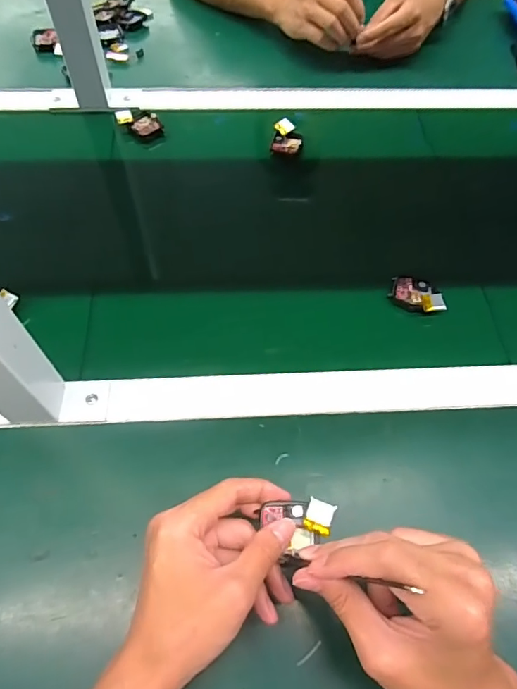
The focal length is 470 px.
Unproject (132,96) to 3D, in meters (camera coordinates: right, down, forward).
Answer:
(-0.170, -0.335, 0.632)

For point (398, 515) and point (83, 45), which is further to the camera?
point (83, 45)

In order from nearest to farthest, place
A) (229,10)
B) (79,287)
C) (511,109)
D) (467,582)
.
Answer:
1. (467,582)
2. (511,109)
3. (229,10)
4. (79,287)

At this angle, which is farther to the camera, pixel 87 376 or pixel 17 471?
pixel 87 376

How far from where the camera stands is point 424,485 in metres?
0.385

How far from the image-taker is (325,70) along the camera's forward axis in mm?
741

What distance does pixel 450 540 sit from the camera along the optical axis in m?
0.285

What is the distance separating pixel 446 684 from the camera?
0.827ft

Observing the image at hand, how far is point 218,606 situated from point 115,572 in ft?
0.379

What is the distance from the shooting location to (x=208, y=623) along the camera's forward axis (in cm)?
26.5

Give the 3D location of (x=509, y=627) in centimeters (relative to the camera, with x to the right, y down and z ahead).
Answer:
(18.8, 21.1, 35.0)

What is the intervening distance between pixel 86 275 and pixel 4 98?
1.050 feet

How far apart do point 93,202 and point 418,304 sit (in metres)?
0.595

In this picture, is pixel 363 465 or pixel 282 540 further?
pixel 363 465

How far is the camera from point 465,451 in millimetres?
397

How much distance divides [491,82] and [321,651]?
78.7 cm

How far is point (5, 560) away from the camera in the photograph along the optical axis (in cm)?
34.5

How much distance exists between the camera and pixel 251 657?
0.323 m

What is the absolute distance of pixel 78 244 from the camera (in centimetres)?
82.4

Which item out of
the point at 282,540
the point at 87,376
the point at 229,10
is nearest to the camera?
the point at 282,540

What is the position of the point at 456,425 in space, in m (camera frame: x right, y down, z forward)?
(0.173, 0.070, 0.407)

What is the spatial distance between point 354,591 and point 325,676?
0.092m

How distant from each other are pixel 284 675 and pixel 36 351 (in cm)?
29.2
